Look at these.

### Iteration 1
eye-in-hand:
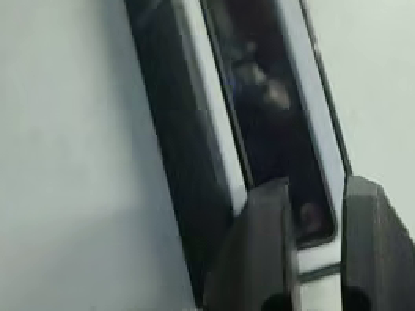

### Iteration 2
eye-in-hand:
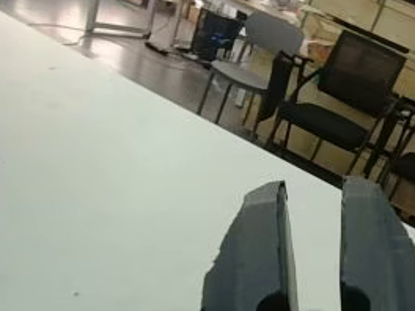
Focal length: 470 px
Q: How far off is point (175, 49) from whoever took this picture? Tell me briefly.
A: Depth: 4.461 m.
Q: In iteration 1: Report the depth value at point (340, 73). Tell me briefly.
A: Approximately 0.187 m.
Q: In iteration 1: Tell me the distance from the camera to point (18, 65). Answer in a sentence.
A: Point (18, 65) sits about 0.116 m away.
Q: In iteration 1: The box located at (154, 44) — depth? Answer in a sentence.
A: The depth is 0.126 m.
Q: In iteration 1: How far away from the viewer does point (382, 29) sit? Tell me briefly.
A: Somewhere near 0.220 m.
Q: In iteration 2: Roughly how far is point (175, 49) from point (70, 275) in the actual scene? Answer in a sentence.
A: My estimate is 4.247 m.
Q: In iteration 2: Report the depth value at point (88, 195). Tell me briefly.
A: Looks like 0.444 m.
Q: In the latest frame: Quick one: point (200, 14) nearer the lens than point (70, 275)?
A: nope
